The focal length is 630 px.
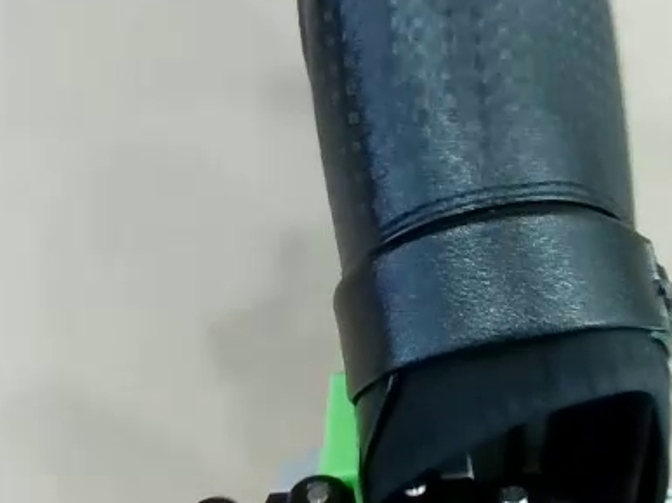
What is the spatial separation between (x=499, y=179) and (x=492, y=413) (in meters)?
0.04

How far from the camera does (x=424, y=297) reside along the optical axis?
103 mm

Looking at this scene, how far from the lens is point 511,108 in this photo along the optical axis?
0.11 metres

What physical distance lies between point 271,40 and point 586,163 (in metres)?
0.17

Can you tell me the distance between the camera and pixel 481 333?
0.10 m

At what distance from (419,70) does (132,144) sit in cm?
17.7

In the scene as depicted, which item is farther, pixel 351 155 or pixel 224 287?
pixel 224 287

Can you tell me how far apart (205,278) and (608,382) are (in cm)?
19.9

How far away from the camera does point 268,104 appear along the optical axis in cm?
25.4

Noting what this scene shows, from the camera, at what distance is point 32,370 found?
271 mm

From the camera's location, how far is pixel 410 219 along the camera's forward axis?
10.7cm

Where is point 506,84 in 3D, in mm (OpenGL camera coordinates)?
(30, 30, -108)

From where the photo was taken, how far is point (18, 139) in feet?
0.83

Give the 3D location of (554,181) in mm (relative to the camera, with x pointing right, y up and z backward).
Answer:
(39, 12, -106)

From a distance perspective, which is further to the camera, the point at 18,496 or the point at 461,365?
the point at 18,496

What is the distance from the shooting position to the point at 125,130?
25.4cm

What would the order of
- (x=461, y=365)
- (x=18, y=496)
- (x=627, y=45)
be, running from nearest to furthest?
1. (x=461, y=365)
2. (x=627, y=45)
3. (x=18, y=496)

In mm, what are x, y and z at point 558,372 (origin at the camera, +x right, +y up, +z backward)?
(35, -19, -95)

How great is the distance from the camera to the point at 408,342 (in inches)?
4.02

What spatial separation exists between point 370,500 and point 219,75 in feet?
0.65

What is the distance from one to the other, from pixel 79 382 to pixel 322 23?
0.722 feet

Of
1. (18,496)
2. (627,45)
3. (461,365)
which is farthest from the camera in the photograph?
(18,496)

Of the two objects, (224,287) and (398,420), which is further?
(224,287)
